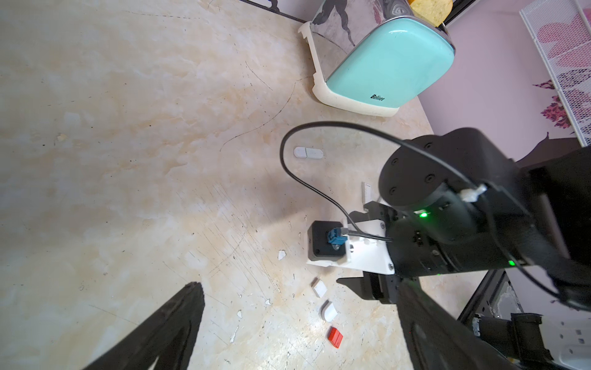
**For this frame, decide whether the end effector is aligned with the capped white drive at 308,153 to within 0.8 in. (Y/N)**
N.

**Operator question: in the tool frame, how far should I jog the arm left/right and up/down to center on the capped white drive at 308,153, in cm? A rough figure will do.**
Right: 2 cm / down: 4 cm.

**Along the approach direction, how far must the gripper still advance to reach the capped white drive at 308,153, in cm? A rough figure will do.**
Approx. 28 cm.

